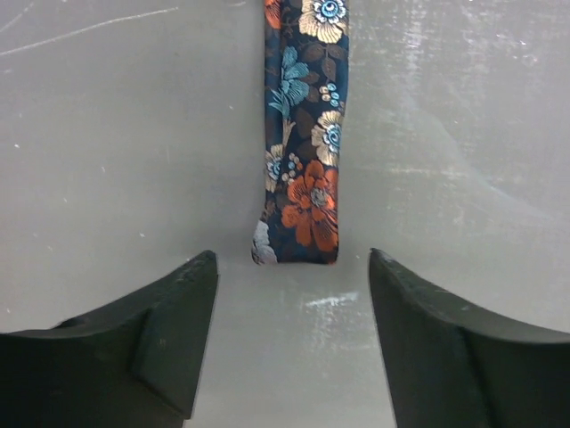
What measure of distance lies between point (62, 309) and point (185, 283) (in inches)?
5.38

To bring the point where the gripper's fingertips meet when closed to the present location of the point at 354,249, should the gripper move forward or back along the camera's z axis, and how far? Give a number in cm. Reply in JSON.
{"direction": "forward", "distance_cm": 2.4}

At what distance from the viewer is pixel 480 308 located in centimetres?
8.6

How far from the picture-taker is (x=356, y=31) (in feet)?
0.51

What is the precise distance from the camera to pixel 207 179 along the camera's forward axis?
0.17 meters

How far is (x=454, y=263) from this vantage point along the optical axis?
6.68 inches

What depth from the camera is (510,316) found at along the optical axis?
0.17m

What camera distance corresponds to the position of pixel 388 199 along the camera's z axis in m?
0.17

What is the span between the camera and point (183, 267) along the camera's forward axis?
12.2 cm

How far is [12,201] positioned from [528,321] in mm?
277

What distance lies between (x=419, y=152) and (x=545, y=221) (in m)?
0.07

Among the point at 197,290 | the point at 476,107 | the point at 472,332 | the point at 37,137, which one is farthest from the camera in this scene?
the point at 37,137

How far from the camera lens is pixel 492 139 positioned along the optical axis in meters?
0.16

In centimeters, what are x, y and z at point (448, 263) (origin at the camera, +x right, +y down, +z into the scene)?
(7.8, 2.4, 17.0)

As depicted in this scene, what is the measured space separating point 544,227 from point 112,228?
0.22 meters

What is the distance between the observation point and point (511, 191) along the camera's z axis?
161 millimetres

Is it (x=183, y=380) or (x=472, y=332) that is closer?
(x=472, y=332)

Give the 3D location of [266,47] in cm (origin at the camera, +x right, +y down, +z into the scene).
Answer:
(-1.0, -7.5, 15.6)

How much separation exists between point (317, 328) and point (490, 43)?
0.515 feet

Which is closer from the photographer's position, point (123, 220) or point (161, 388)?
point (161, 388)

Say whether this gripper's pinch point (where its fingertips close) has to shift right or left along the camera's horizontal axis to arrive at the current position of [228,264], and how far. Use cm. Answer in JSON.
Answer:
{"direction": "left", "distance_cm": 3.3}

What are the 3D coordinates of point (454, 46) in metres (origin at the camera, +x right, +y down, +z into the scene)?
(0.073, -0.074, 0.152)

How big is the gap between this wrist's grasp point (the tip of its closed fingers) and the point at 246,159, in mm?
56

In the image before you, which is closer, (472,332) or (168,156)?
(472,332)

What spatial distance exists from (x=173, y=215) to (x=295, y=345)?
9.4 centimetres

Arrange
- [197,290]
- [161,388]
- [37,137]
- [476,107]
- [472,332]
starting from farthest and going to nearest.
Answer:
[37,137] > [476,107] > [197,290] > [161,388] > [472,332]

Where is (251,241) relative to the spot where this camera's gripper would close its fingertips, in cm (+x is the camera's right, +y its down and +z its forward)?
(-2.0, -0.6, 2.9)
